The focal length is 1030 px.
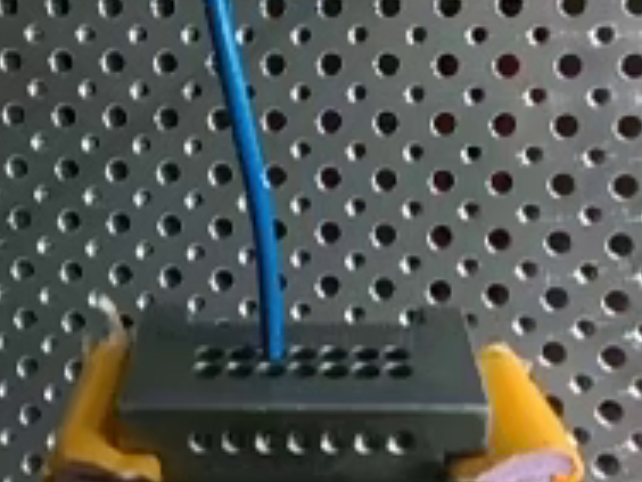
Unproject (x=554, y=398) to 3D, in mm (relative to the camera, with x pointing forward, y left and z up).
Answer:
(372, -84, -56)

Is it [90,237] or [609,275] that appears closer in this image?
[609,275]

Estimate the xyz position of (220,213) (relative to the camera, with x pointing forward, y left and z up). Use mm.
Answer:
(375, 37, 10)

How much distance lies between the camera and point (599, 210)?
353mm

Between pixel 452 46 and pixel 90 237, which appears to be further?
pixel 90 237

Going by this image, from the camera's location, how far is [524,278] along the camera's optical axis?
0.36 metres

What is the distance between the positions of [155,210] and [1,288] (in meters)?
0.07

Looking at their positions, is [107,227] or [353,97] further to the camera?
[107,227]

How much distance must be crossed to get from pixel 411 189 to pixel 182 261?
90 mm

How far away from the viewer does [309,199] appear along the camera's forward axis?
1.210 feet

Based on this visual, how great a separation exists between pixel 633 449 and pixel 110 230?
20.5 cm

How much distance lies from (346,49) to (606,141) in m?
0.09

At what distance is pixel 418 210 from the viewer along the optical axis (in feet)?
1.20

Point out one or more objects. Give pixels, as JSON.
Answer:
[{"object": "grey connector block", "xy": [305, 381]}]

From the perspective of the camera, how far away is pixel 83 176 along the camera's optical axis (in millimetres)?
381

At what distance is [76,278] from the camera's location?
15.48 inches

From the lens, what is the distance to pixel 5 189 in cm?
38.8

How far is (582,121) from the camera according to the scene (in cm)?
34.6
